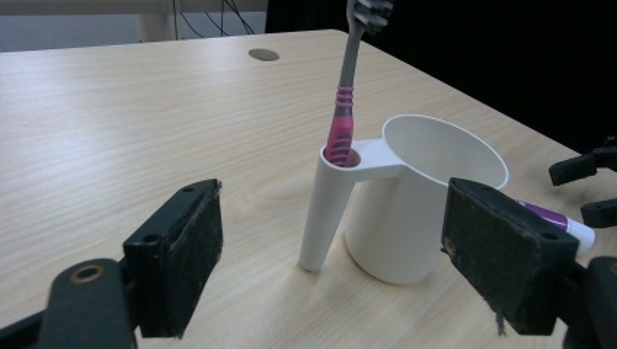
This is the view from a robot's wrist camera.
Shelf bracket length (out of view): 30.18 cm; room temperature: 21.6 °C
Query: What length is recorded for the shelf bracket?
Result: 30.18 cm
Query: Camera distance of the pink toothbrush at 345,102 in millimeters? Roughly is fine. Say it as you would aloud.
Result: one hundred forty-nine millimetres
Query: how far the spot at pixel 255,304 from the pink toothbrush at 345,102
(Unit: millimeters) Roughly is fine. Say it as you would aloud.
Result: one hundred thirty-three millimetres
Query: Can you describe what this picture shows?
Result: A robot gripper's dark fingers are on either side of a white cup with a toothbrush in its attached holder, on a light wooden table, with a tube partly visible behind.
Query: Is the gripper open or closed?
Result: It's open.
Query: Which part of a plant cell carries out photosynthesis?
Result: The chloroplast
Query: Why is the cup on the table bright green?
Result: The cup is actually white, not green.
